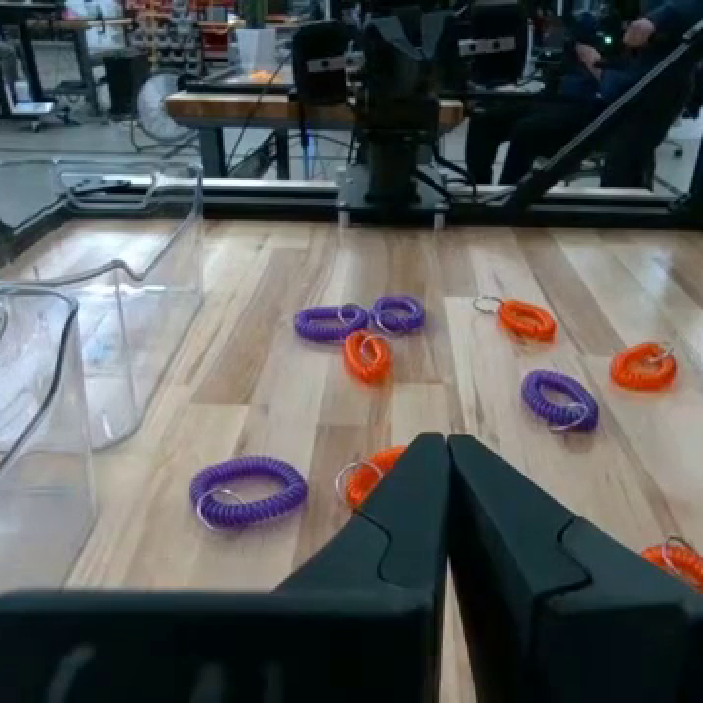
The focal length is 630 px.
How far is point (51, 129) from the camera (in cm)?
411.9
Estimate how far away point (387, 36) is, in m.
0.486
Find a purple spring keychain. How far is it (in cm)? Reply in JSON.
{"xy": [577, 416], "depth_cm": 37.4}
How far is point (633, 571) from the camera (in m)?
0.062
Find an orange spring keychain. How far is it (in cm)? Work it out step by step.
Location: (641, 370)
Edge pixels: (612, 366), (676, 366)
Apparent size = 676 - 612 = 64 px
Actual size ≈ 4.3 cm
Depth = focal length × actual size / apparent size = 630 × 4.3 / 64 = 42.3 cm
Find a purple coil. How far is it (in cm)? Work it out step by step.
Location: (229, 516)
Edge pixels: (194, 505), (300, 476)
Apparent size = √((300 - 194)² + (505 - 476)²) = 110 px
Actual size ≈ 5.2 cm
Depth = focal length × actual size / apparent size = 630 × 5.2 / 110 = 29.8 cm
